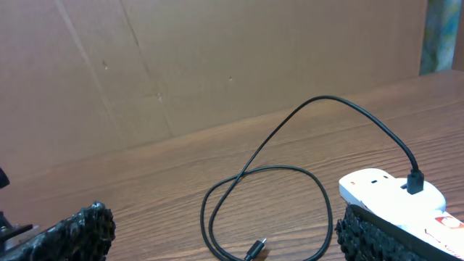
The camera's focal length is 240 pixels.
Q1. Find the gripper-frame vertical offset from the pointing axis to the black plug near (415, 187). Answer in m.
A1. 0.08 m down

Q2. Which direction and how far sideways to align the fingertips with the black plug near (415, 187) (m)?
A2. 0.18 m right

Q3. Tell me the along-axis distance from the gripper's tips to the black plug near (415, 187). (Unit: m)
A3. ~0.11 m

